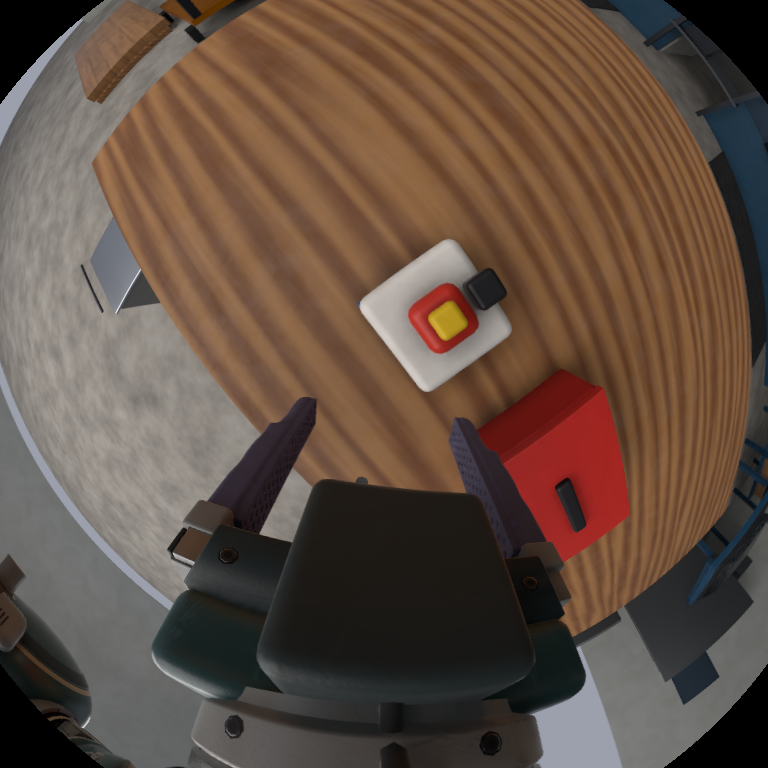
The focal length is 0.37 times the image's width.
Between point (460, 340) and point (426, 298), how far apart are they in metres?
0.053

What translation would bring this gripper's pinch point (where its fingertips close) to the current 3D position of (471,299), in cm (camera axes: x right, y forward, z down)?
(8.8, 10.5, -10.7)

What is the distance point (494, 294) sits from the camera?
256 mm

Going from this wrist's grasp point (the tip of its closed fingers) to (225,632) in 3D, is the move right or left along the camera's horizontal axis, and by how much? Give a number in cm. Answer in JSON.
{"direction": "left", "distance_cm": 2.7}

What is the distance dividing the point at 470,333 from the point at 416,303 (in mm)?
61

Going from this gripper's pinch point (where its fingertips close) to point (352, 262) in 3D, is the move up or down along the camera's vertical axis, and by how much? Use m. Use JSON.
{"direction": "up", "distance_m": 0.171}

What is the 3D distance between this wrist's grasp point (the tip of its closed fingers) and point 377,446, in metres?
0.249

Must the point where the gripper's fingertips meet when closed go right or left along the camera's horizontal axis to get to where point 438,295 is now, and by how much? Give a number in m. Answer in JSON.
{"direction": "right", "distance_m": 0.051}

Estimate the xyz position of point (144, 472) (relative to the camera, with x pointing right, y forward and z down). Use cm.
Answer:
(-174.4, 150.1, 64.4)

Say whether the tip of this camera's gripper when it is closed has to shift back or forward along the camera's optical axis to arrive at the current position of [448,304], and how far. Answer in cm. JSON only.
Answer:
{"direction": "forward", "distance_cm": 7.8}

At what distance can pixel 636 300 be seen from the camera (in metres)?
0.325

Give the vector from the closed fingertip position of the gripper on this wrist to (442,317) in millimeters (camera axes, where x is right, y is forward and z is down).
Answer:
(52, 80, -81)

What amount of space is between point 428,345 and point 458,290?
0.062 m

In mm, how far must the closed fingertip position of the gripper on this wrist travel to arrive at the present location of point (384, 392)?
213

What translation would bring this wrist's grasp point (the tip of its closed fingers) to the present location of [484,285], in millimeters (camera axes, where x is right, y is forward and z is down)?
(97, 86, -117)

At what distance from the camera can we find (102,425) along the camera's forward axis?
1399mm

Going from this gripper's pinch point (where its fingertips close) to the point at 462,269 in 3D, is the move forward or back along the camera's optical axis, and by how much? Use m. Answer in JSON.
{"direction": "forward", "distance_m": 0.106}

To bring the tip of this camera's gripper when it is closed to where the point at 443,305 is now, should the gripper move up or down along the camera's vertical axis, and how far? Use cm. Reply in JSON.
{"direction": "up", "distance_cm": 9.3}

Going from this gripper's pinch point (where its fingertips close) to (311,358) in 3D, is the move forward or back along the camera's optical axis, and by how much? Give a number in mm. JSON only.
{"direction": "forward", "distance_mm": 200}

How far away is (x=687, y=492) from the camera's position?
1.542 feet
